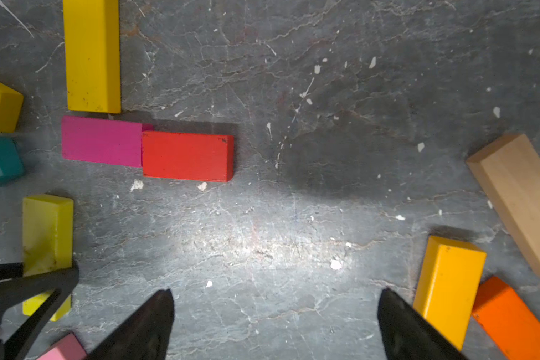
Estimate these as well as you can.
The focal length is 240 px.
Question: How long would the red block @ x=186, y=155 be if I held it up to a ruler?
Answer: 6.2 cm.

Question: Ignore everything else; how wide is the magenta block @ x=101, y=141?
Answer: 2.8 cm.

Question: Find the depth of the amber bar @ x=445, y=290.
Answer: 15.7 cm.

Question: Planning a pinch grasp on the red block @ x=186, y=155: how wide is it?
Answer: 2.9 cm.

Question: how far away is the red block @ x=186, y=155 from the camera in this shot
Answer: 16.0 cm.

Question: how far apart the amber bar @ x=445, y=290 and the red block @ x=186, y=155
Answer: 19.0 cm.

Question: Camera-to-long yellow bar @ x=92, y=36 range?
Answer: 15.7 cm.

